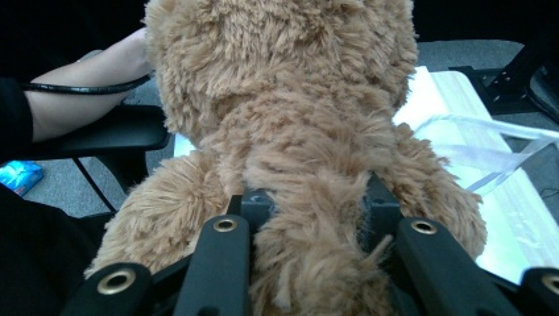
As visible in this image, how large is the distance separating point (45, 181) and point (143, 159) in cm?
95.4

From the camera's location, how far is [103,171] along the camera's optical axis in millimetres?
1231

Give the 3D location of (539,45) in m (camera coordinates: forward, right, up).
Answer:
(1.218, 1.112, 0.481)

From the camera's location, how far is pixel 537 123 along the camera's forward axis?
4.435 feet

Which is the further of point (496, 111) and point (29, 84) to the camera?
point (496, 111)

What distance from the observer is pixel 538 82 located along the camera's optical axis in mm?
1436

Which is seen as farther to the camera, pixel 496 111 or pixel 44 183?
pixel 496 111

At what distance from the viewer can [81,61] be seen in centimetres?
41.3

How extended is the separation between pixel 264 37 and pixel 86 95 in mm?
426

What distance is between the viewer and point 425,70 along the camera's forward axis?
1.928 feet

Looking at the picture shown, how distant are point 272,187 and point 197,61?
0.165 ft

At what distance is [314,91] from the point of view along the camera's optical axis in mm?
92

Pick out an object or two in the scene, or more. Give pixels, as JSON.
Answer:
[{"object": "plush", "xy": [297, 198]}]

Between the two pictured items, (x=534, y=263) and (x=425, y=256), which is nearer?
(x=425, y=256)

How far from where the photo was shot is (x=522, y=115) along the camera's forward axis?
137.6cm

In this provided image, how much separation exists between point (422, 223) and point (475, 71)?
1799mm

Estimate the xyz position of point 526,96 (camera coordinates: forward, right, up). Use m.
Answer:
(1.405, 1.223, 0.303)

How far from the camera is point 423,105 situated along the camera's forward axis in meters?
0.541
